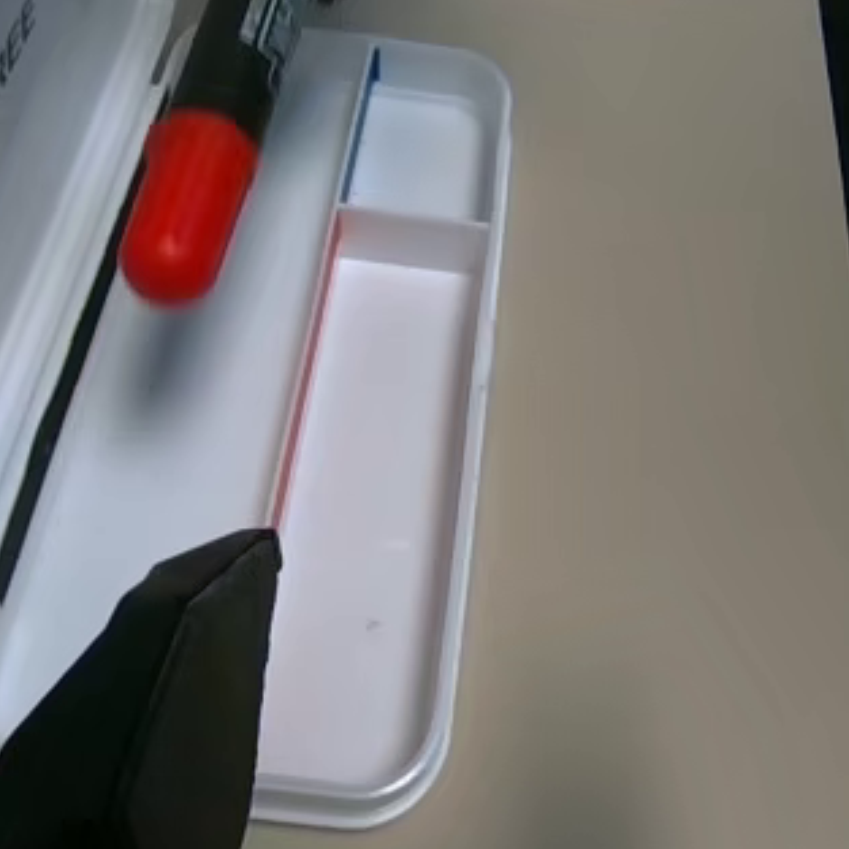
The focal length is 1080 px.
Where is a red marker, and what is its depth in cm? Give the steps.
Location: (204, 147)
Edge pixels: (183, 68), (273, 98)
Size in the image = √((273 − 183)² + (98 − 68)²) = 95 px
Physical size ≈ 1.7 cm
Distance from the camera = focal length × physical size ÷ size in the image = 1080 × 1.7 ÷ 95 = 19.3 cm
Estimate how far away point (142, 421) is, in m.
0.22
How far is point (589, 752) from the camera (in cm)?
20.2
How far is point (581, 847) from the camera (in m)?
0.19
